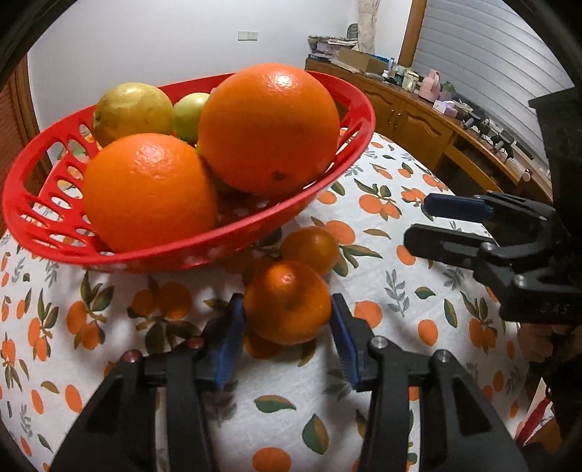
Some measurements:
The depth of the point at (x=376, y=87) is 1.18 metres.
Along the camera's viewing axis, the point at (x=298, y=258) is 0.13 metres out.
Relative to the camera, the point at (x=351, y=280) sits at a depth of 0.15 metres.
Between the point at (x=259, y=309) and the point at (x=335, y=246), the one closer to the camera is the point at (x=259, y=309).
The point at (x=376, y=87) lies at a distance from the point at (x=335, y=246) of about 1.55 metres.
The range from the camera to the point at (x=350, y=76) is 1.32 metres.
